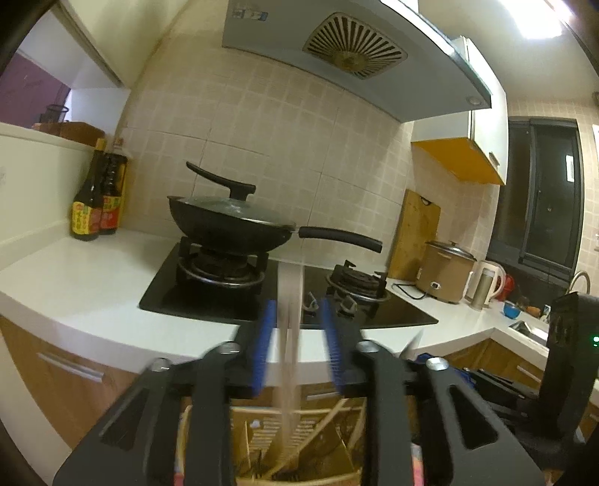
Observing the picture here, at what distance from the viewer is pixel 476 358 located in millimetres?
666

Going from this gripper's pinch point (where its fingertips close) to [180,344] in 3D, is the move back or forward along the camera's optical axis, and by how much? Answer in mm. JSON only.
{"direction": "forward", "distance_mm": 118}

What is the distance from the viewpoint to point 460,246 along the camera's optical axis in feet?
3.788

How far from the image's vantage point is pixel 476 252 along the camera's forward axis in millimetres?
1114

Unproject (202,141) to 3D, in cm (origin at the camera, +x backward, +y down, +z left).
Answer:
(-68.7, -36.8, 33.7)

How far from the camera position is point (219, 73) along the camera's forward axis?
0.627 metres

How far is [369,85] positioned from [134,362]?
1074mm

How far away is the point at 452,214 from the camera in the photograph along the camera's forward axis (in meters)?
1.216

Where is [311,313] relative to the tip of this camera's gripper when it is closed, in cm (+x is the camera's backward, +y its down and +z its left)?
(-31.1, 9.4, -2.4)

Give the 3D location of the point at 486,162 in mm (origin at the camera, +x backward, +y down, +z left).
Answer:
(-771, -411, -891)

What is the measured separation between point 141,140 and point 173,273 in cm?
54.4

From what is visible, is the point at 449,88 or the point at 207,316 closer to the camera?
the point at 207,316

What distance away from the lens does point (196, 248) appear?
21.36 inches

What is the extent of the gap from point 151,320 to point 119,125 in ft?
2.410

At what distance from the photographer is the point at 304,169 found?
840 millimetres

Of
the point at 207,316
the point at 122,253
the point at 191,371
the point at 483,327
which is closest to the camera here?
the point at 191,371

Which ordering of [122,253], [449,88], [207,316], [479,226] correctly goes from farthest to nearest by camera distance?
1. [479,226]
2. [449,88]
3. [122,253]
4. [207,316]

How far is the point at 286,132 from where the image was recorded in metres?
0.780

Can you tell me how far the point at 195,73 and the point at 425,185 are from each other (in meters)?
1.204

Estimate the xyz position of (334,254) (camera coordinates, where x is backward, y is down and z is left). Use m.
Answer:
(-0.973, 0.026, -0.149)

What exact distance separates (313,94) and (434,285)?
0.937m

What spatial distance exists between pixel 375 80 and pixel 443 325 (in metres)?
0.893

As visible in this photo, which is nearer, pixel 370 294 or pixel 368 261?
pixel 370 294

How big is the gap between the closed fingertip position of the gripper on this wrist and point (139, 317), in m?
0.274

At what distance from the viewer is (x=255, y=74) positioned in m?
0.675

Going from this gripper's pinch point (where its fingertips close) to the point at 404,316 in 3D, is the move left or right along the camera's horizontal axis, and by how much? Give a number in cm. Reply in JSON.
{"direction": "right", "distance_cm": 28.9}

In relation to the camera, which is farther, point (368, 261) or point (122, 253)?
point (368, 261)
